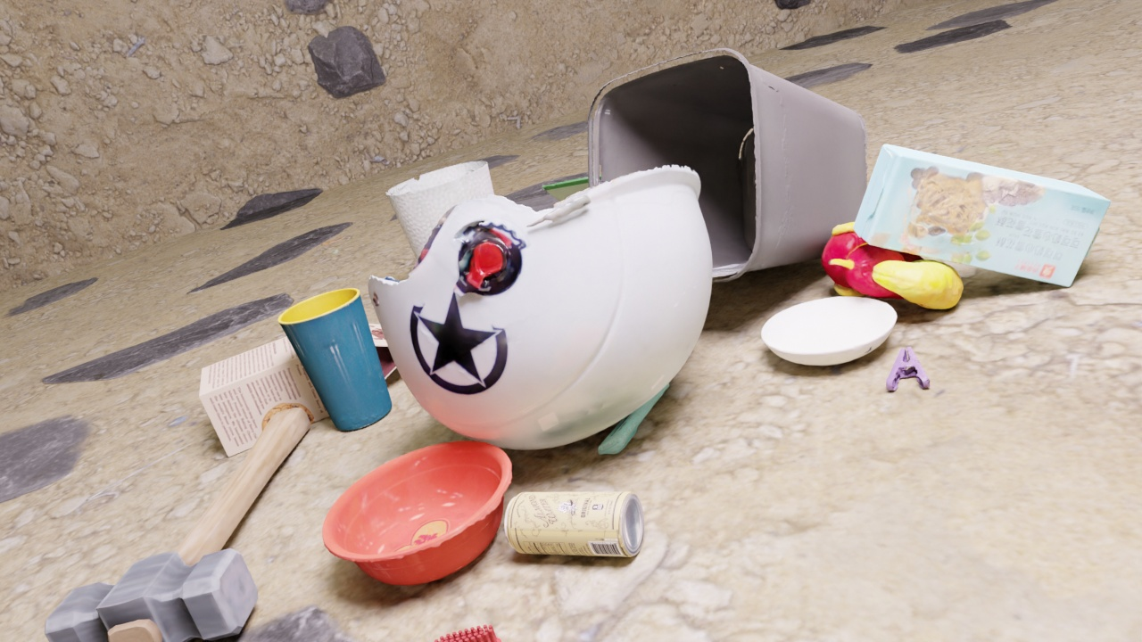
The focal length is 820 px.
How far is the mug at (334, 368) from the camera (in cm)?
78.2
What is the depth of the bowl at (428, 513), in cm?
54.7
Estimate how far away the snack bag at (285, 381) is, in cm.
85.8
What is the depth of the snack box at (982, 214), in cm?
65.8
